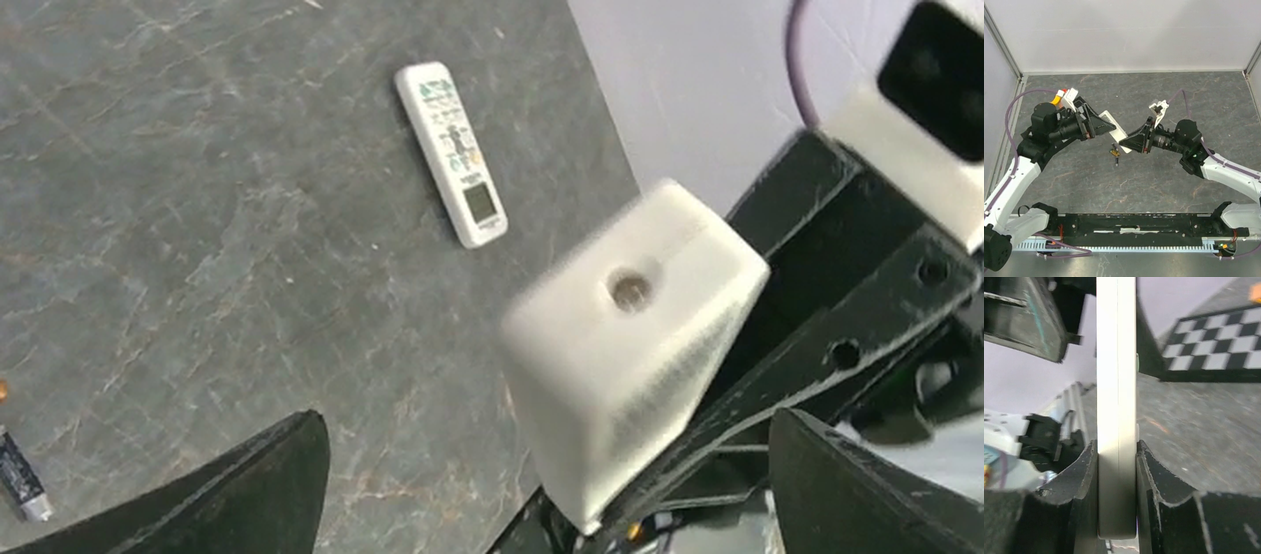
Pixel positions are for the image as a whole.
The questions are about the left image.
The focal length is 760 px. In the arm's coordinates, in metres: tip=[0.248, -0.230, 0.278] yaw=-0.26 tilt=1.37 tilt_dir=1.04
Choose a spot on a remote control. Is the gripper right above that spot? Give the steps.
Remote control: pixel (452, 154)
Going straight down, the gripper lands at: (21, 515)
Error right in the image ~ 0.209 m
Error up in the image ~ 0.265 m
Image right, in the arm's axes = (cos(yaw), sin(yaw)) = (cos(-0.26), sin(-0.26)) = (0.966, -0.257)
Image up, in the arm's axes = (-sin(yaw), cos(yaw)) = (0.257, 0.966)
Move = error right * image right + error up * image up = 0.209 * (0.966, -0.257) + 0.265 * (0.257, 0.966) = (0.270, 0.202) m
Target = tip + move = (0.248, -0.230) + (0.270, 0.202) = (0.518, -0.028) m
Length of the move = sqrt(0.270**2 + 0.202**2) = 0.337 m
Lined up (within 0.02 m)? 0.337 >= 0.02, so no
